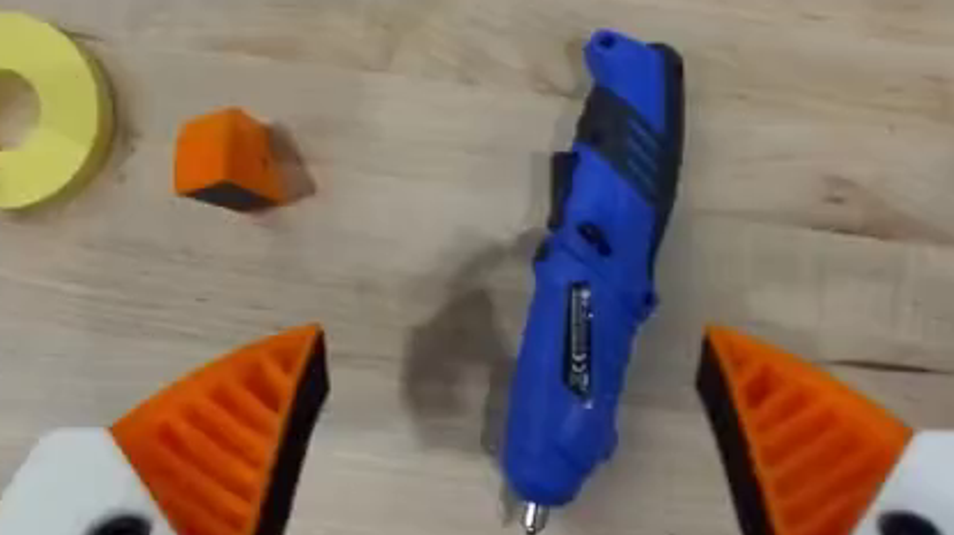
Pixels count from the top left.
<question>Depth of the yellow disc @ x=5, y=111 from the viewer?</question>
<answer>39.2 cm.</answer>
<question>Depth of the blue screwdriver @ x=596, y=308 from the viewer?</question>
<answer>35.1 cm.</answer>
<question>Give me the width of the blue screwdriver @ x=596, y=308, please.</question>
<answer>5.3 cm.</answer>
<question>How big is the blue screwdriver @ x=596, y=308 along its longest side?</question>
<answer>20.2 cm.</answer>
